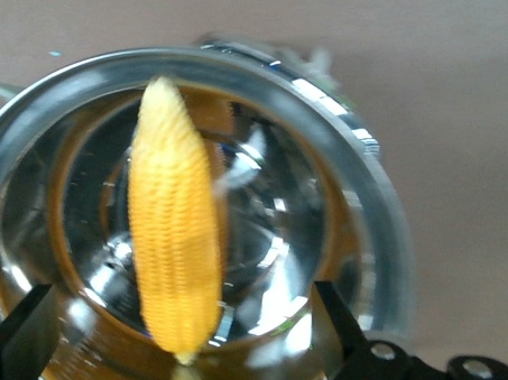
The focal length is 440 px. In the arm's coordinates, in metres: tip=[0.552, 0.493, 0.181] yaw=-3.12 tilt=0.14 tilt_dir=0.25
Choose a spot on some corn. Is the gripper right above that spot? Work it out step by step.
Corn: pixel (172, 203)
Spot straight below the gripper: (215, 215)
Offset right in the image ≈ -0.021 m
Offset up in the image ≈ 0.011 m
Image right, in the arm's axes = (cos(yaw), sin(yaw)) = (cos(-3.12), sin(-3.12)) = (-1.000, -0.022)
Image up, in the arm's axes = (-sin(yaw), cos(yaw)) = (0.022, -1.000)
Move = offset right × image right + offset up × image up = -0.021 × (-1.000, -0.022) + 0.011 × (0.022, -1.000) = (0.021, -0.011) m
New position = tip + move = (0.552, 0.493) + (0.021, -0.011) = (0.573, 0.482) m
Distance to move = √(0.021² + (-0.011)²) = 0.024 m
Lined up (within 0.02 m)? 0.024 ≥ 0.02, so no
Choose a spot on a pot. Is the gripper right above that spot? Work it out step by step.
Pot: pixel (37, 191)
Spot straight below the gripper: (215, 215)
Offset right in the image ≈ -0.106 m
Offset up in the image ≈ 0.011 m
Image right, in the arm's axes = (cos(yaw), sin(yaw)) = (cos(-3.12), sin(-3.12)) = (-1.000, -0.022)
Image up, in the arm's axes = (-sin(yaw), cos(yaw)) = (0.022, -1.000)
Move = offset right × image right + offset up × image up = -0.106 × (-1.000, -0.022) + 0.011 × (0.022, -1.000) = (0.106, -0.009) m
New position = tip + move = (0.552, 0.493) + (0.106, -0.009) = (0.658, 0.484) m
Distance to move = √(0.106² + (-0.009)²) = 0.106 m
Lined up (within 0.02 m)? 0.106 ≥ 0.02, so no
